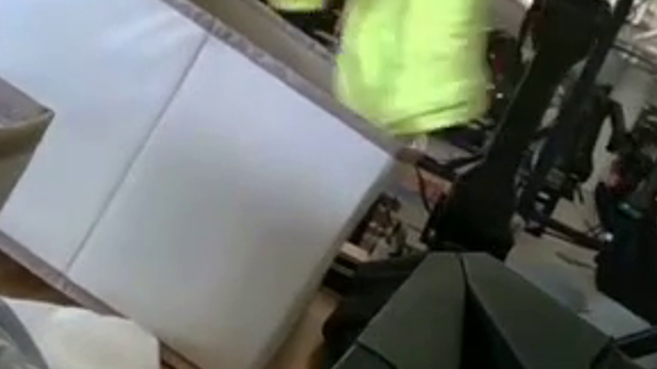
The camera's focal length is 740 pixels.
What's the distance to the spot at pixel (x=172, y=231) from the camera position, in centimeters? Round it. Format: JSON
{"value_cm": 50}
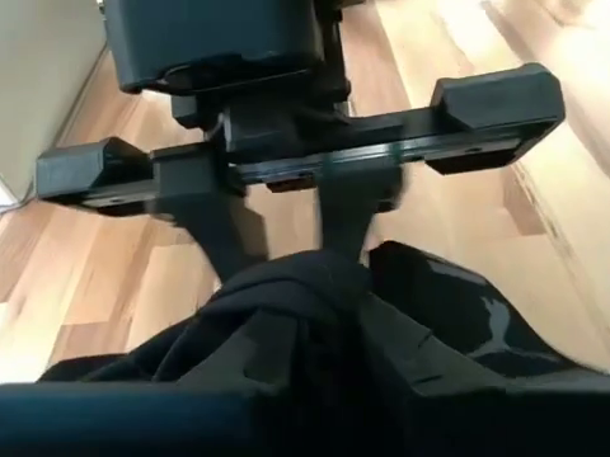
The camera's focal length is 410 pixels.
What's the distance to the black garment at (x=289, y=291) from the camera position, in centimeters? Round it. Format: JSON
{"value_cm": 10}
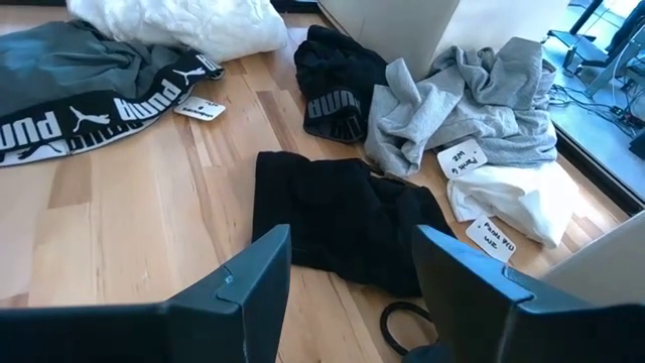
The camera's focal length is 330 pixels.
What's the distance to the black garment at (x=343, y=222) from the camera position, in centimeters? Round it. Format: JSON
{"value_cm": 28}
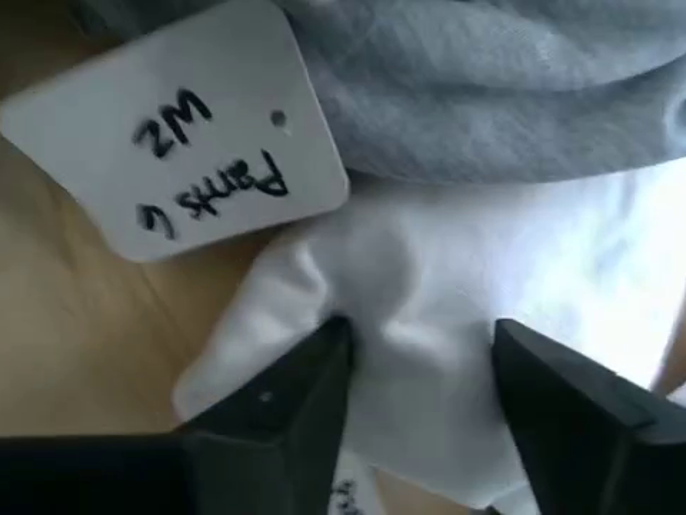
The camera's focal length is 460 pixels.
What's the distance to the spot at pixel (x=463, y=489) from the camera position, in centimeters? Round it. Format: JSON
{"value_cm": 11}
